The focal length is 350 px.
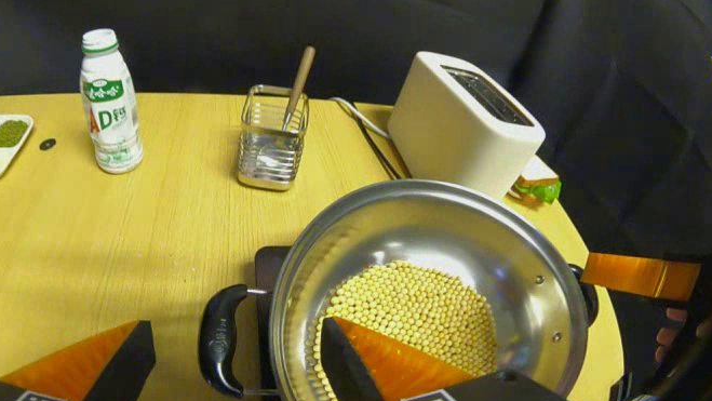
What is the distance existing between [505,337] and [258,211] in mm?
313

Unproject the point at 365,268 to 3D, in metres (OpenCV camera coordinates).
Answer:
(0.011, 0.067, 0.298)

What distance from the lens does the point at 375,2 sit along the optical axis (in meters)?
0.570

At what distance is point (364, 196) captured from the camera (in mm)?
267

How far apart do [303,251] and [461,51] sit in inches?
28.44

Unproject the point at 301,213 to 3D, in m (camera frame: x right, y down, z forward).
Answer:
(-0.063, 0.017, 0.402)

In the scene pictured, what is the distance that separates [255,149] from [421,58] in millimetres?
281

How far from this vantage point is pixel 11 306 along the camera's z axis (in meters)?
0.193

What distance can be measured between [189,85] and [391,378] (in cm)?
65.1

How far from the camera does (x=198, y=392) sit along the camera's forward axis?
8.94 inches

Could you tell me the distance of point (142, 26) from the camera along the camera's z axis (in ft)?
1.455

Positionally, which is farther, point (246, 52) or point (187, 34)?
point (246, 52)

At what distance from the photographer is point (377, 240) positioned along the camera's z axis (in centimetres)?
30.2

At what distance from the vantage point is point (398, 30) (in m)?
0.631

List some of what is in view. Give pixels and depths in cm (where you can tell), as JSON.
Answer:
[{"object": "bottle", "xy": [111, 102], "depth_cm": 28.4}, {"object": "wire holder", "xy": [271, 137]}, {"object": "wooden table", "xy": [32, 261], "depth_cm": 23.6}]

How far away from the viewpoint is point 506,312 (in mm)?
305

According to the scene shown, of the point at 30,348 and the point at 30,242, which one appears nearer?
the point at 30,348

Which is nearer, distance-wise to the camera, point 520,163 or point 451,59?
point 520,163
